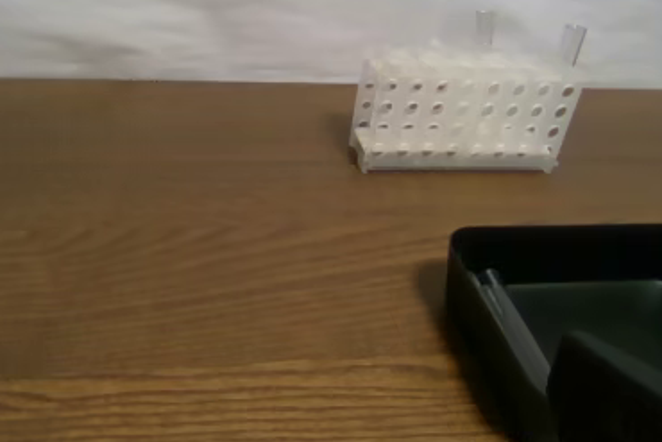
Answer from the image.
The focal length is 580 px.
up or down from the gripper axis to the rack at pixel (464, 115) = down
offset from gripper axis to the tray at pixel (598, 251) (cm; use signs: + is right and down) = [+20.9, +14.7]
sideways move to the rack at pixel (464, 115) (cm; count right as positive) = +15.4
